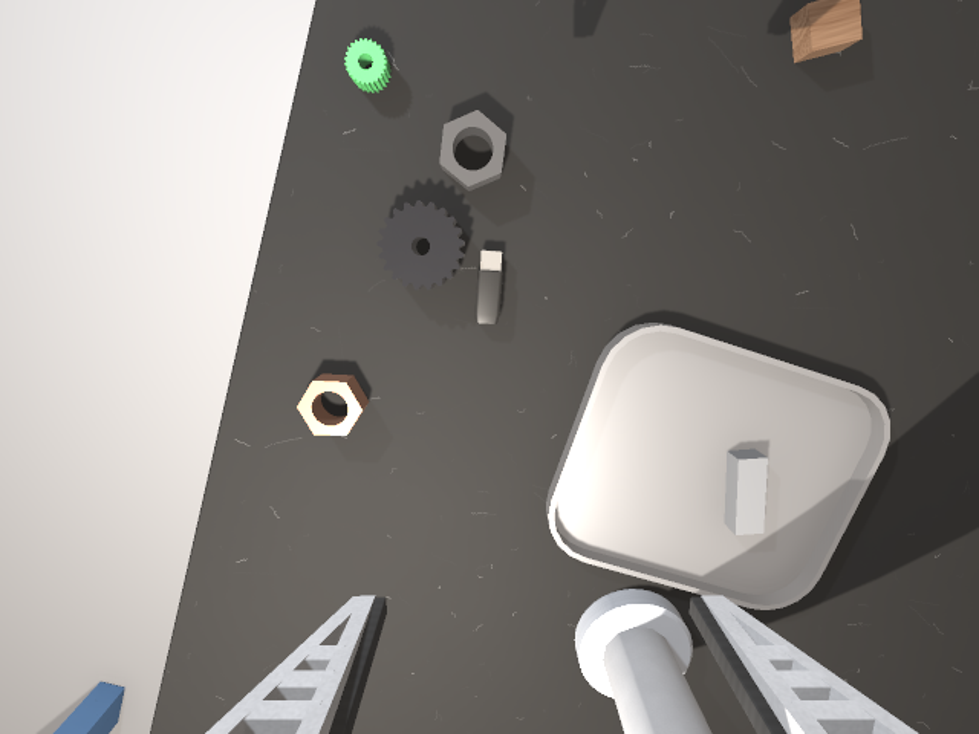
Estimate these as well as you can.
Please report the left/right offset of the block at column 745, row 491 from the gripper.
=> Should be 174 mm to the right.
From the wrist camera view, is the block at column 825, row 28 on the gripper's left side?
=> no
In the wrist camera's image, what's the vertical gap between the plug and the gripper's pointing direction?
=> Jog 54 mm up.
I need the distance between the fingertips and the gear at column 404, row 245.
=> Close to 246 mm.
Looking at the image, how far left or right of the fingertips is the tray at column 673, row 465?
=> Just about 127 mm to the right.
